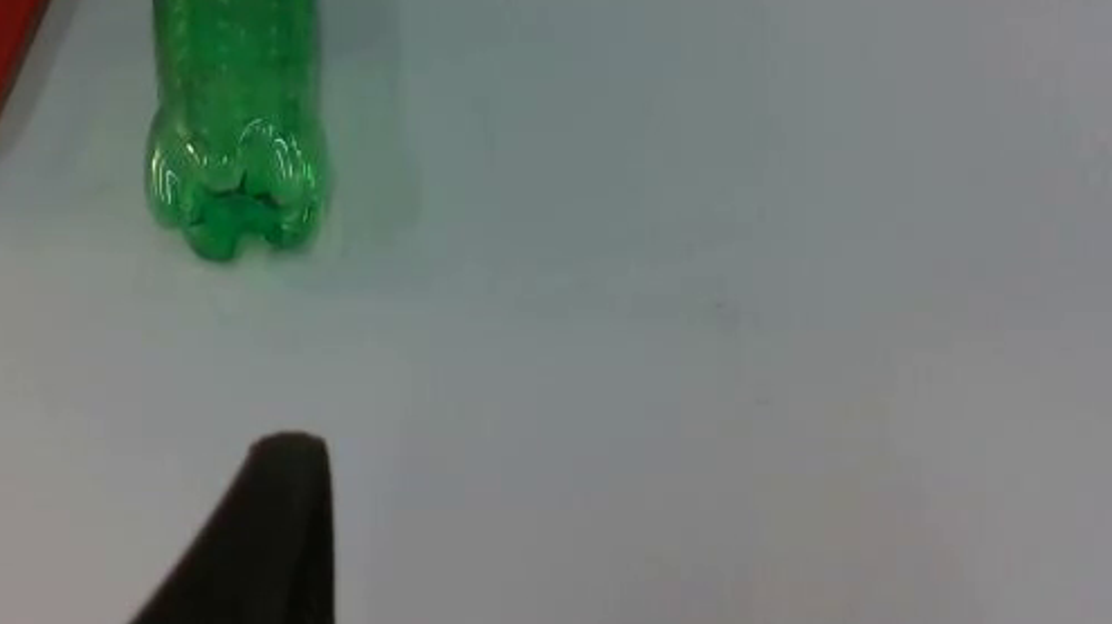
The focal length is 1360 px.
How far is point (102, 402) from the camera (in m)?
0.44
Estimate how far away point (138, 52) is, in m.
0.54
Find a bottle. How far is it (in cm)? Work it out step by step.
Pixel: (237, 164)
Opposite edges: (153, 12), (315, 12)
Size in pixels = 315 - 153 = 162 px
Physical size ≈ 5.8 cm
Depth = focal length · physical size / size in pixels = 1360 · 5.8 / 162 = 48.7 cm
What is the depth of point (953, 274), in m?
0.46
